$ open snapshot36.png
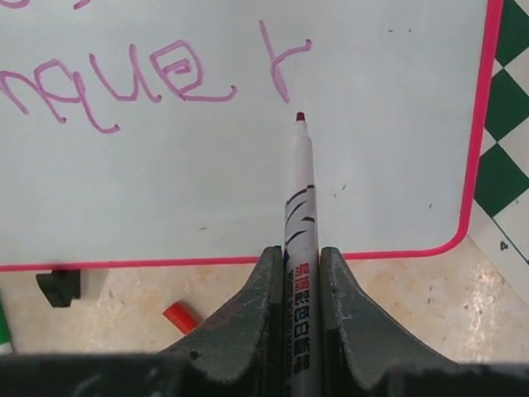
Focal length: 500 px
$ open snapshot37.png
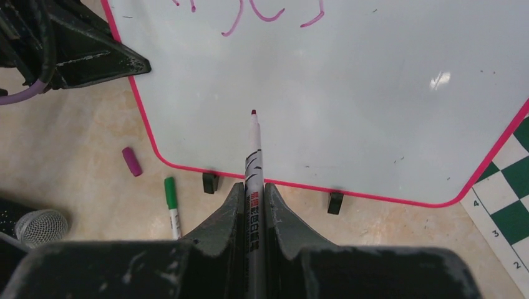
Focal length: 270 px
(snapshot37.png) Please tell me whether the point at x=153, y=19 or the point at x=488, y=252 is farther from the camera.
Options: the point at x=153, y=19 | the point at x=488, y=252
the point at x=488, y=252
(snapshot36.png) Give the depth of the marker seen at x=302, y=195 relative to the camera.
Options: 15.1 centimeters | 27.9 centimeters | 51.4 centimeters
15.1 centimeters
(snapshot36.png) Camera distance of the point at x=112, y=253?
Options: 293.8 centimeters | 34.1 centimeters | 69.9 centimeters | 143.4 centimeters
34.1 centimeters
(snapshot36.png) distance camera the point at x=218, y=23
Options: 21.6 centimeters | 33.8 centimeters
21.6 centimeters
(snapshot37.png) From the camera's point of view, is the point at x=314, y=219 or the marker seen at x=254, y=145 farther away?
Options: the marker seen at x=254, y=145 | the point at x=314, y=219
the point at x=314, y=219
